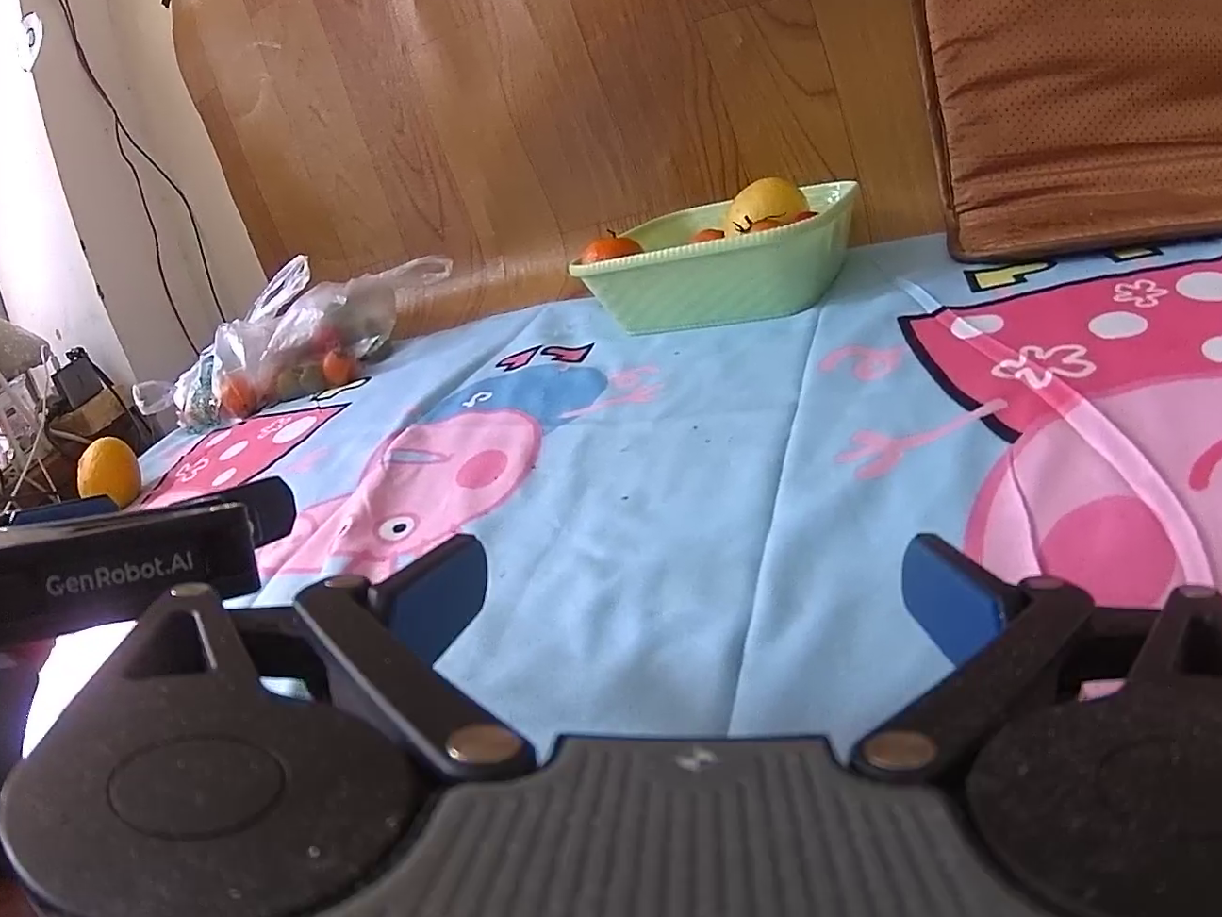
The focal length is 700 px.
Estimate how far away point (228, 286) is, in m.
0.758
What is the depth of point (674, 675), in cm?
18.0
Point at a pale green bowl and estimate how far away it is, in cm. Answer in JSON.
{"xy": [763, 275], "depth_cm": 39.3}
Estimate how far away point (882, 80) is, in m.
0.492
